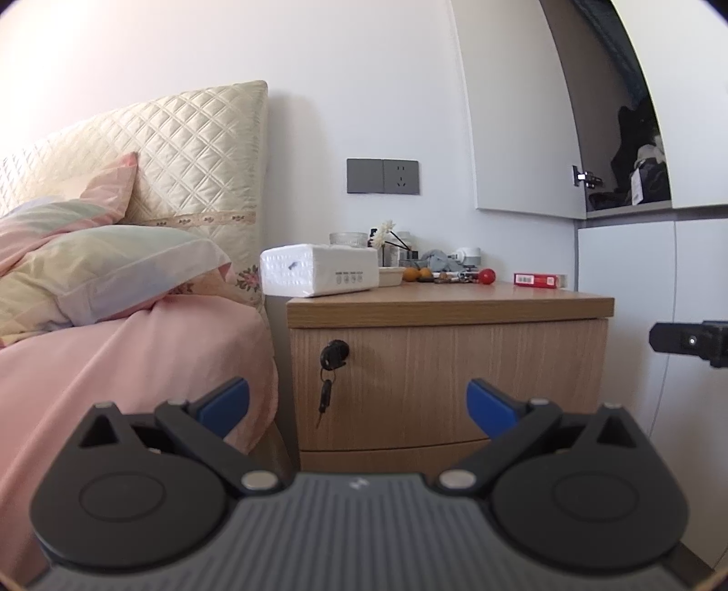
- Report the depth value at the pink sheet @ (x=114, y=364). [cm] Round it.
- Around 20 cm.
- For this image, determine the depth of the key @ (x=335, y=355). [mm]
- Around 308 mm.
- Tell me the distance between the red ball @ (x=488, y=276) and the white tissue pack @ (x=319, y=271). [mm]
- Around 337 mm.
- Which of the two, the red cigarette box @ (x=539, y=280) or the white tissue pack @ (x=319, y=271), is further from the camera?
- The red cigarette box.
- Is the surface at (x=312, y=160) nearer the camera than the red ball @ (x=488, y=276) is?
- No.
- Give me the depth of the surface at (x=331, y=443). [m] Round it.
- Around 0.34 m.
